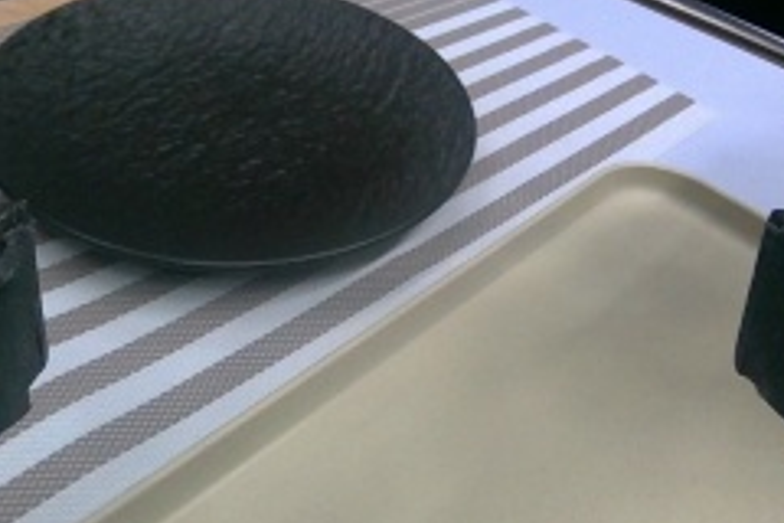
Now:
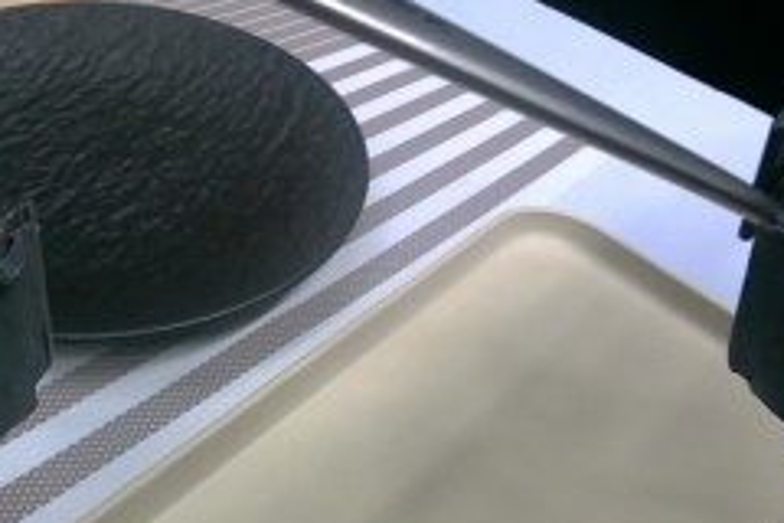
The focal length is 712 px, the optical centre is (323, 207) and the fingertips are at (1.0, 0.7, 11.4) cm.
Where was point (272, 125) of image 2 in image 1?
[381, 88]
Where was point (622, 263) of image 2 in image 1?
[728, 216]
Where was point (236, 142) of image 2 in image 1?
[348, 103]
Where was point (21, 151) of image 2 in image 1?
[154, 111]
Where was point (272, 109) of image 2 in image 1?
[379, 73]
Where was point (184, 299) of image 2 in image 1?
[314, 236]
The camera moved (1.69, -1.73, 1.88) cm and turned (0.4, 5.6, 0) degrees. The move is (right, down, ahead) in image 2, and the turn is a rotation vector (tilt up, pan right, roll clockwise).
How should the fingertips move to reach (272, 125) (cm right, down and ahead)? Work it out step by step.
Match in image 1: (381, 88)
Lens distortion: small
With the camera's turn undone = (381, 88) rotated by (-0.4, -5.6, 0) degrees = (311, 93)
Parallax in x = 311 - 272 = 39 px
Pixels from centre = 311 - 323 = -12 px
Depth = (focal length * move right - pixels from centre * move ahead) / parallax = (712 * 1.69 - (-12) * 1.88) / 39 = (1203.28 - (-22.56)) / 39 = 1225.84 / 39 = 31.4 cm
Right of the camera = (x - centre x) * depth / focal length = (272 - 323) * 31.4 / 712 = -2.2 cm
Down from the camera = (y - centre y) * depth / focal length = (125 - 207) * 31.4 / 712 = -3.6 cm
Offset = (right, down, depth) - fingertips = (-2.2, -3.6, 31.4) - (1.0, 0.7, 11.4) = (-3.2, -4.3, 20.0) cm
Between the fingers? no
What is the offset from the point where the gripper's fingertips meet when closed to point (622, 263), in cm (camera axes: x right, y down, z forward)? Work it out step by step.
Match in image 1: (728, 216)
Lens distortion: small
With the camera's turn undone = (728, 216) rotated by (-0.4, -5.6, 0) degrees = (641, 220)
Parallax in y = 220 - 263 = -43 px
Pixels from centre = 220 - 207 = 13 px
Depth = (focal length * move down - pixels from centre * move ahead) / parallax = (712 * (-1.73) - 13 * 1.88) / (-43) = (-1231.76 - 24.44) / (-43) = -1256.2 / (-43) = 29.2 cm
Right of the camera = (x - centre x) * depth / focal length = (622 - 323) * 29.2 / 712 = 12.3 cm
Down from the camera = (y - centre y) * depth / focal length = (263 - 207) * 29.2 / 712 = 2.3 cm
Offset = (right, down, depth) - fingertips = (12.3, 2.3, 29.2) - (1.0, 0.7, 11.4) = (11.3, 1.6, 17.8) cm
Between the fingers? no
